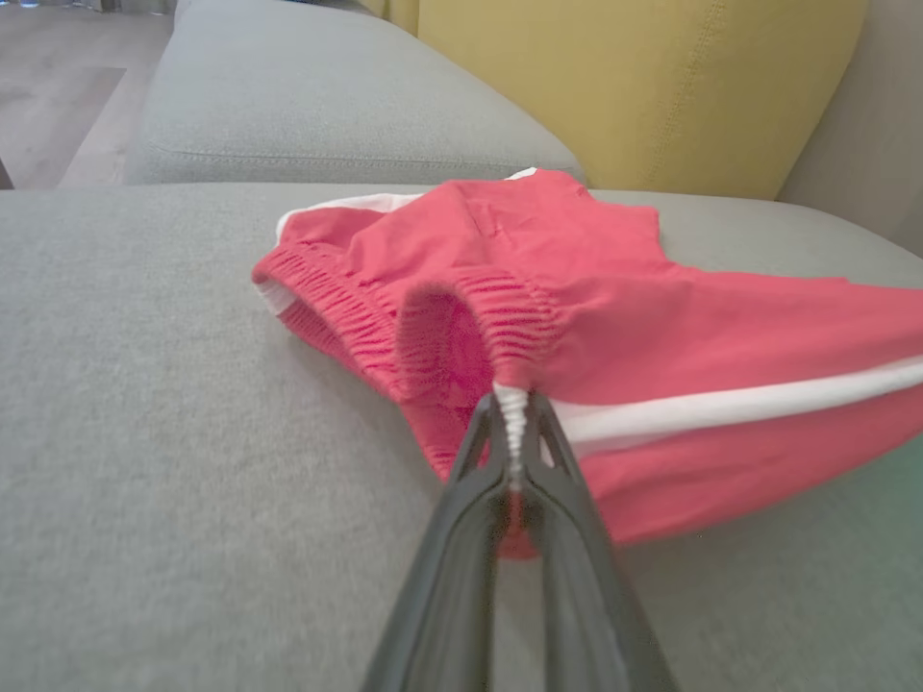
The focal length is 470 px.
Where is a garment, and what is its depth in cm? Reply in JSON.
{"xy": [735, 383], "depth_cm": 13.9}
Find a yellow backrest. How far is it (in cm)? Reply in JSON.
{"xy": [680, 87], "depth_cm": 58.4}
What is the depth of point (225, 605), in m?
0.128
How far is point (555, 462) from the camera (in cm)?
8.7
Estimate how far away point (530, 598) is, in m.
0.148
